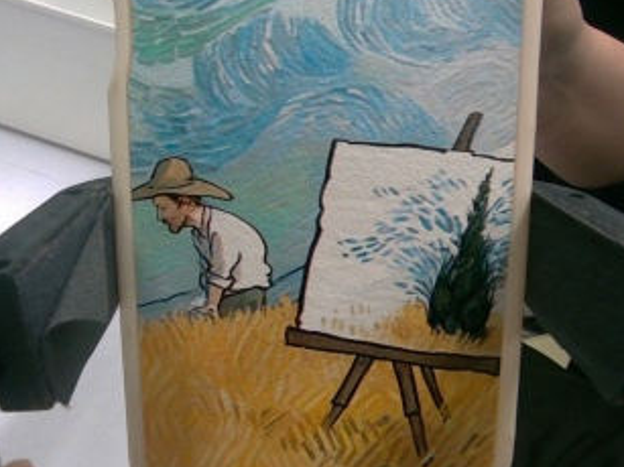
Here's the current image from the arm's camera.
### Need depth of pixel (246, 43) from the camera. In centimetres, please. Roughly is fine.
About 7 centimetres from the camera.

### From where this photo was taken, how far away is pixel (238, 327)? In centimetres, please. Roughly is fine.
That's 8 centimetres.

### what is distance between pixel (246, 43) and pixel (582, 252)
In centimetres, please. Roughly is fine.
Close to 7 centimetres.

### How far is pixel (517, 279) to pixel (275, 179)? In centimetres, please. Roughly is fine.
5 centimetres

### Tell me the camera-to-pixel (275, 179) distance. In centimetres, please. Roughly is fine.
Close to 8 centimetres.

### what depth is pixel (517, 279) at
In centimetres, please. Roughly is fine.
Its depth is about 8 centimetres.

